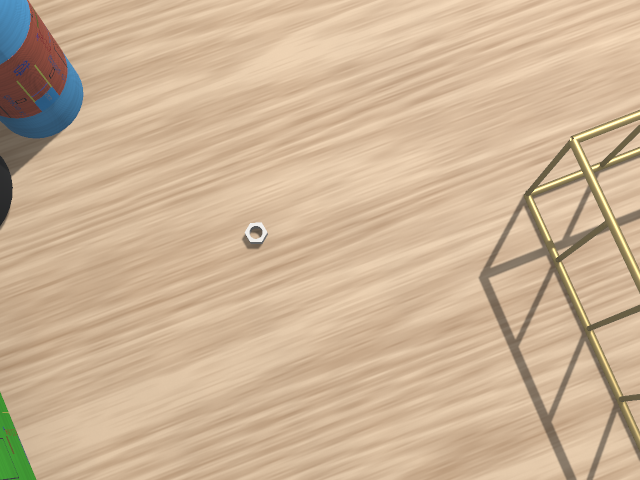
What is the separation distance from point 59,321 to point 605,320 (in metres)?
0.34

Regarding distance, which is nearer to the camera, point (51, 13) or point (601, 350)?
point (601, 350)

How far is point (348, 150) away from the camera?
0.61 metres

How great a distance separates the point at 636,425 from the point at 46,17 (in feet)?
1.55

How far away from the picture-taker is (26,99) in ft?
1.81

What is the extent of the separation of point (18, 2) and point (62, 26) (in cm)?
14.5

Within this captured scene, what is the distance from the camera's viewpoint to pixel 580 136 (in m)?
0.49

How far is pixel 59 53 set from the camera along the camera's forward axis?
1.854 ft

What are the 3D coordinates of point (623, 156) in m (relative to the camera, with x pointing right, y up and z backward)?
(0.200, 0.055, -0.604)

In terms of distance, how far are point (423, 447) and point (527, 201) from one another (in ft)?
0.56

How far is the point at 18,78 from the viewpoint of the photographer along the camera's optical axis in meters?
0.53

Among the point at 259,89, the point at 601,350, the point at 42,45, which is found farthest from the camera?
the point at 259,89

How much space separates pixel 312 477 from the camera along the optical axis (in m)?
0.57

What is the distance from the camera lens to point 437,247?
1.959ft

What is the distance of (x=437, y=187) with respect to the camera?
60.6 centimetres

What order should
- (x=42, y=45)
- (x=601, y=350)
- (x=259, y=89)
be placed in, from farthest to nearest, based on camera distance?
(x=259, y=89), (x=601, y=350), (x=42, y=45)

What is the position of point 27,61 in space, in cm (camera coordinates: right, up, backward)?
(-16.6, 10.1, -51.9)

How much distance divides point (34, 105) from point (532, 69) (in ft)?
1.07

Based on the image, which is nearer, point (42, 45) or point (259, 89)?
point (42, 45)

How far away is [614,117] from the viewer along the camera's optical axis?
616mm

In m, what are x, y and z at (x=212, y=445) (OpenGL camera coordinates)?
(-0.067, -0.128, -0.571)

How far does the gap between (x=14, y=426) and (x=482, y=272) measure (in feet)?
1.02

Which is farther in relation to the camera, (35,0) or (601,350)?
(35,0)
